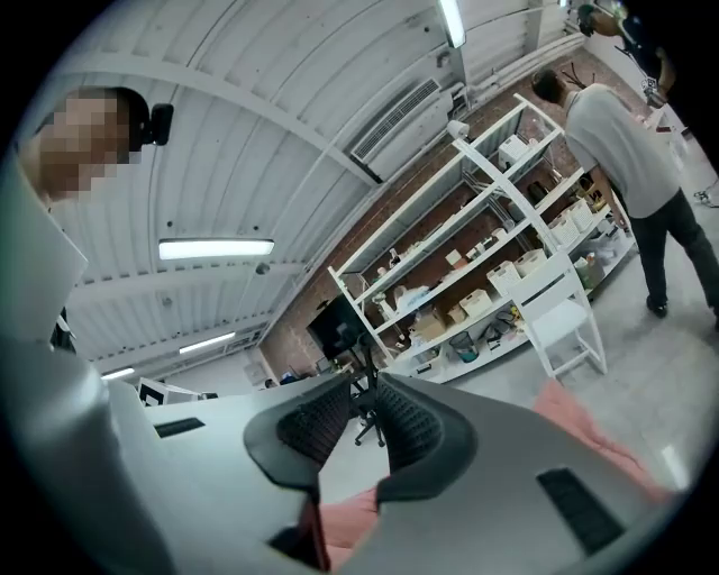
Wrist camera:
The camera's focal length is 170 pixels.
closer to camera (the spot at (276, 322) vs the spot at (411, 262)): The spot at (411, 262)
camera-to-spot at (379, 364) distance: 2.86 m
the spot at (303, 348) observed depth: 3.81 m
